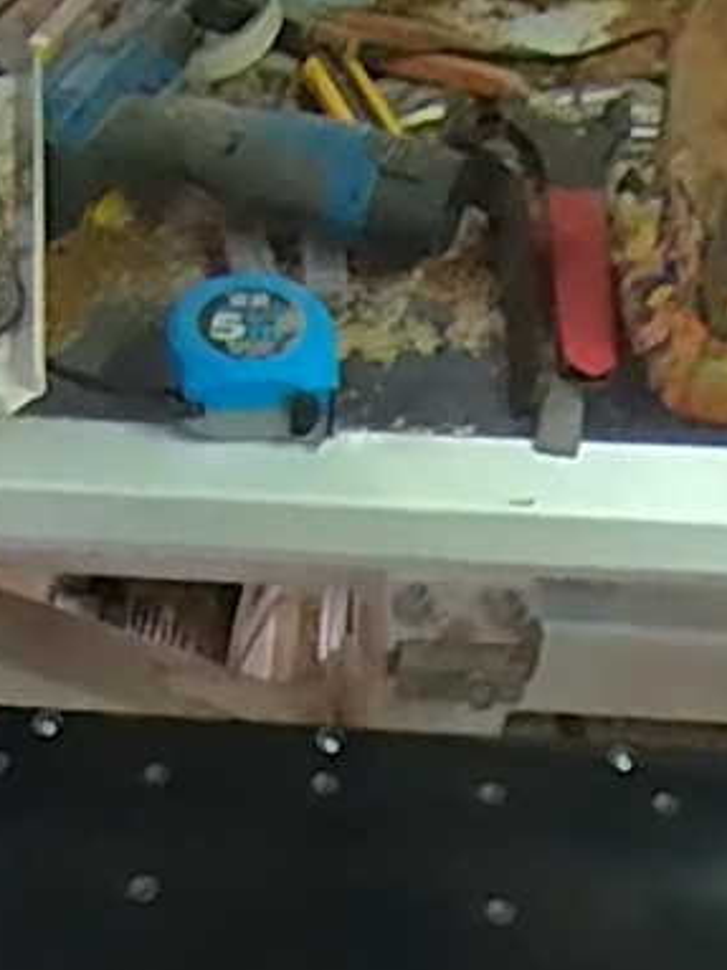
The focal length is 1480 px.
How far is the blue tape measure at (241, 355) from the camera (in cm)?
59.1
